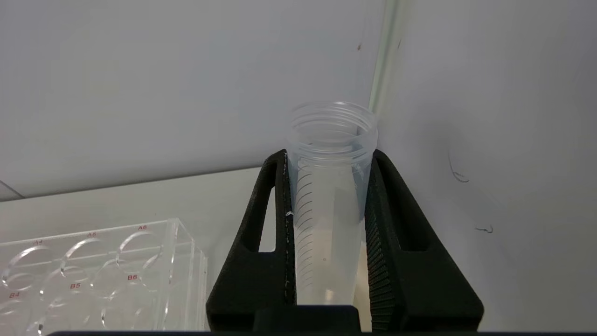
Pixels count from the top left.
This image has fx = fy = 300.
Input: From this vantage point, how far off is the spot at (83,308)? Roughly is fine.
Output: ~0.20 m.
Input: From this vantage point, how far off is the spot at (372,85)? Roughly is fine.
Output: ~0.30 m.
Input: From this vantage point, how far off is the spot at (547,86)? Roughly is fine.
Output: ~0.13 m.
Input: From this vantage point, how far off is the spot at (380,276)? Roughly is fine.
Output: ~0.11 m.
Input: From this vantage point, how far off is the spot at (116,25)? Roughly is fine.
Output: ~0.22 m.
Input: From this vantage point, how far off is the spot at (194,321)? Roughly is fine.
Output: ~0.24 m.
